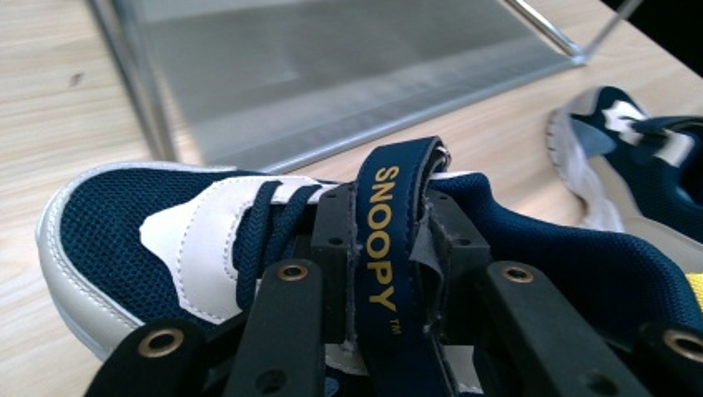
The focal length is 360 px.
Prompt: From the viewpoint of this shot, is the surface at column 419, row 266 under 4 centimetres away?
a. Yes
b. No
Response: b

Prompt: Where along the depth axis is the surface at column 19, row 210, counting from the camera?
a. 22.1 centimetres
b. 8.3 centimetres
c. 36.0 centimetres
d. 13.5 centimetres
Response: a

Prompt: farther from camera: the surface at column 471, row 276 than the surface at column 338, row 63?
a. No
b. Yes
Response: a

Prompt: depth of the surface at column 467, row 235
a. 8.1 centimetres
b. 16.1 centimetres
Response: a

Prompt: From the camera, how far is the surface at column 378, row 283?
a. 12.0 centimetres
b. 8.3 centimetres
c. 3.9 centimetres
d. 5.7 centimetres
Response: b

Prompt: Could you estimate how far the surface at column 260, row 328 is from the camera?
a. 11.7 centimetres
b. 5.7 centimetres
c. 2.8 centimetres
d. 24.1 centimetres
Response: b

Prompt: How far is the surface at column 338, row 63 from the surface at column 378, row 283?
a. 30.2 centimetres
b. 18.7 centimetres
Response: a

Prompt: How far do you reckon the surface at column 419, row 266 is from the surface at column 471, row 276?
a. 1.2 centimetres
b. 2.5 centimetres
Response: a

